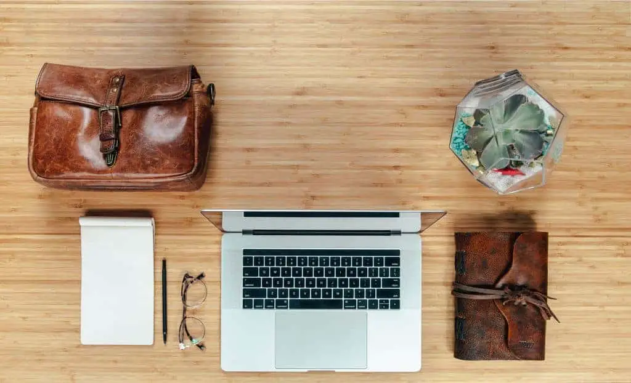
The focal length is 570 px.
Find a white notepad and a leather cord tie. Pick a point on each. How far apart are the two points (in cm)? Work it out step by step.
White notepad: pixel (116, 280), depth ≈ 100.3 cm
Leather cord tie: pixel (506, 297), depth ≈ 97.8 cm
Gap across the image ≈ 67.8 cm
Depth gap = 100.3 - 97.8 = 2.5 cm
Distance = sqrt(gap across the image^2 + depth gap^2) = sqrt(67.8^2 + 2.5^2) = 67.8 cm
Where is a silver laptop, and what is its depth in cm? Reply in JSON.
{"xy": [321, 289], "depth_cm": 100.2}
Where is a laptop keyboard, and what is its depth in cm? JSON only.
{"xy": [321, 279], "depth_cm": 100.2}
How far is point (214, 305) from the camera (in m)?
1.02
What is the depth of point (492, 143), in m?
0.91
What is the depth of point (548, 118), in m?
0.90
